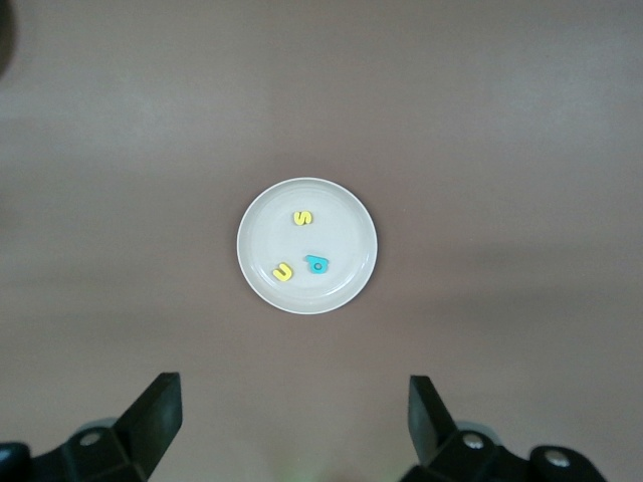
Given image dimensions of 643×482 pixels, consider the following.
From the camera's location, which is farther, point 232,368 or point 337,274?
point 232,368

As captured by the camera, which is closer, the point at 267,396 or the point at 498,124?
the point at 498,124

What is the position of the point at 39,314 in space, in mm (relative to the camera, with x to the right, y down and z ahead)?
(-447, 114, 605)

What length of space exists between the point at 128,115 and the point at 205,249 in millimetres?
217

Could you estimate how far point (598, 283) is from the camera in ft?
1.871

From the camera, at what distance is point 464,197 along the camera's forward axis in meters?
0.554

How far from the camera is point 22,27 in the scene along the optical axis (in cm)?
52.6

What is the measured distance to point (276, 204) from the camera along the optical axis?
55.3 cm

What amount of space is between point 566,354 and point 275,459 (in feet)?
1.618

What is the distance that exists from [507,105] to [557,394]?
0.447 meters

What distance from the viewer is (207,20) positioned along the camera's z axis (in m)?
0.518

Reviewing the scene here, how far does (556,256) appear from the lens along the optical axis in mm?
565

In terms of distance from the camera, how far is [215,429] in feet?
2.087

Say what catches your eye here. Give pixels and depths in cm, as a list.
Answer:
- beige plate [347,216]: 55.4 cm

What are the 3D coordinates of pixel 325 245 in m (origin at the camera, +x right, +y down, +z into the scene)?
(0.001, 0.004, 0.567)

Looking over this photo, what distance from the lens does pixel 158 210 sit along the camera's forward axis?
569 millimetres

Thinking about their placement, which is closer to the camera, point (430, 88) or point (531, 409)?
point (430, 88)

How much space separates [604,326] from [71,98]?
2.780 feet
